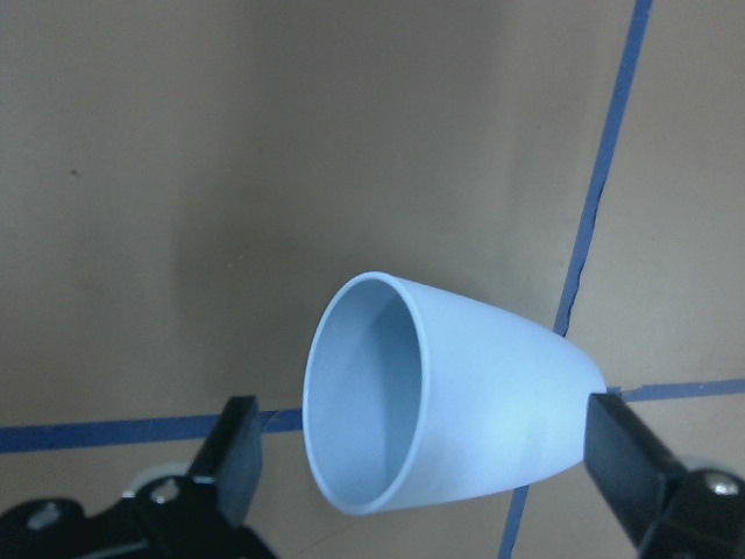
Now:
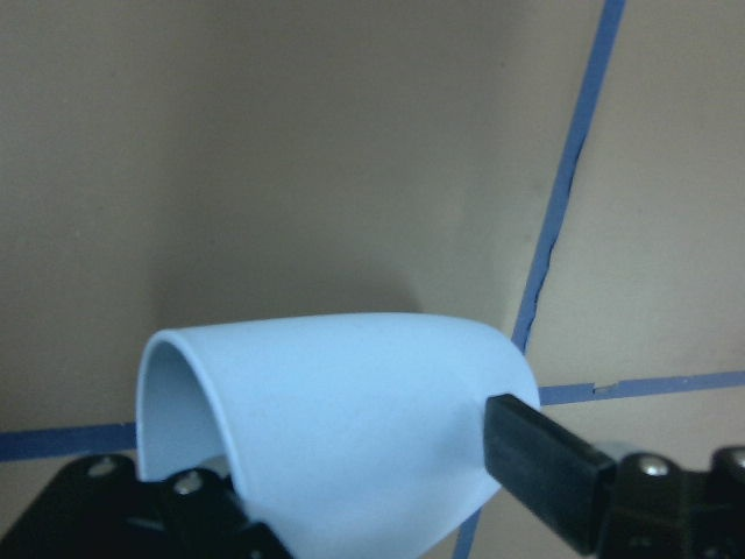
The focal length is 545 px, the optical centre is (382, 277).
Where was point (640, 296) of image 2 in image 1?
[658, 311]
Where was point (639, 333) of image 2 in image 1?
[658, 343]
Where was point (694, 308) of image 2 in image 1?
[705, 321]
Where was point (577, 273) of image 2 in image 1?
[603, 291]
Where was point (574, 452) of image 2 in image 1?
on the gripper
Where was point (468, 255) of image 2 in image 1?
[513, 277]
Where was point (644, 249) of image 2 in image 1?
[659, 270]
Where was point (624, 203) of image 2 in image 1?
[640, 231]
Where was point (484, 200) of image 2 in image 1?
[525, 232]
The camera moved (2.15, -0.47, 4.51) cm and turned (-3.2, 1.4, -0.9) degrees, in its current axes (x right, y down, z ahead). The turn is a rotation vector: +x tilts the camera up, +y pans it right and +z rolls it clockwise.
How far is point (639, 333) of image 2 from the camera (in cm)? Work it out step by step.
Same point in image 1: (658, 343)
Lens distortion: small
Without the rotation = (658, 343) rotated by (3.2, -1.4, 0.9) degrees = (639, 316)
Disparity in y = 316 - 333 = -17 px
Pixels from centre = 316 - 277 = 39 px
Depth = (focal length * move down - pixels from centre * move ahead) / disparity = (545 * (-0.47) - 39 * 4.51) / (-17) = (-256.15 - 175.89) / (-17) = -432.04 / (-17) = 25.4 cm
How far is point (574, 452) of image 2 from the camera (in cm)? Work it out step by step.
Same point in image 1: it moves with the camera, so can't triangulate
Depth by eye ≈ 11.8 cm
